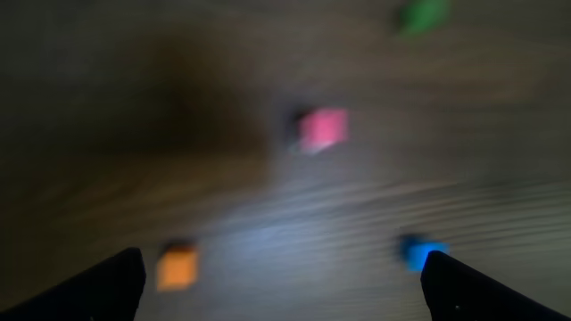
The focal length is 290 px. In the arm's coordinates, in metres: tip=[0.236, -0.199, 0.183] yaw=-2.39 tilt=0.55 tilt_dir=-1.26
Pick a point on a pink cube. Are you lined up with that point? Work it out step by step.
Pink cube: pixel (324, 123)
Where the gripper would land: (243, 201)
Error right in the image: about 0.066 m
Error up in the image: about 0.072 m
Image right, in the arm's axes = (cos(yaw), sin(yaw)) = (cos(-2.39), sin(-2.39)) = (-0.731, -0.683)
Image up, in the arm's axes = (-sin(yaw), cos(yaw)) = (0.683, -0.731)
Move = error right * image right + error up * image up = 0.066 * (-0.731, -0.683) + 0.072 * (0.683, -0.731) = (0.001, -0.098) m
Goal = tip + move = (0.236, -0.199) + (0.001, -0.098) = (0.237, -0.297) m
Length of the move = sqrt(0.001^2 + (-0.098)^2) = 0.098 m
Lined up (within 0.02 m)? 0.098 >= 0.02, so no
